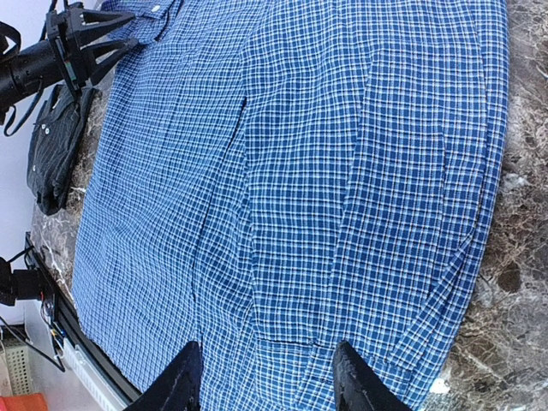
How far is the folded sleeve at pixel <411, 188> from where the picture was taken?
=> Approximately 15.1 centimetres.
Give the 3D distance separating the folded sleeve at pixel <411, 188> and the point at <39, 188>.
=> Approximately 54.2 centimetres.
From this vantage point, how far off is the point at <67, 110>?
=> Approximately 40.4 centimetres.
